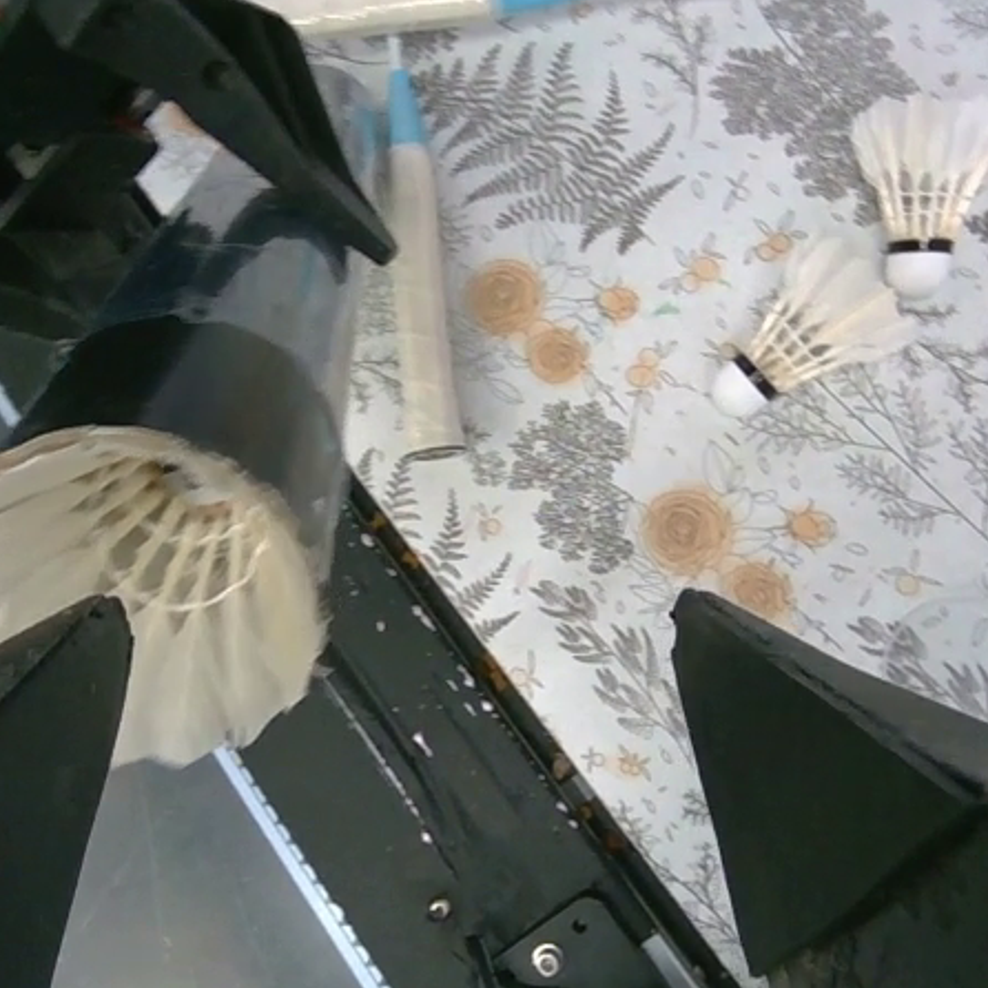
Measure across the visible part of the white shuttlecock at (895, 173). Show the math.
Real size: about 5.3 cm
Opposite edges: (855, 156), (969, 207)
Size in the image = sqrt((969 - 855)^2 + (207 - 156)^2) = 125 px
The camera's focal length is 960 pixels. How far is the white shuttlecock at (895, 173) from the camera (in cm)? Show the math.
Depth = focal length * real size / size in the image = 960 * 5.3 / 125 = 40.7 cm
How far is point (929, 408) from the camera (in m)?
0.431
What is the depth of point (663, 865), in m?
0.430
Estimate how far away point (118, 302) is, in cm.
21.0
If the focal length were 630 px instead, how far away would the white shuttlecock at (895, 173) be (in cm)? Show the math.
Depth = focal length * real size / size in the image = 630 * 5.3 / 125 = 26.7 cm
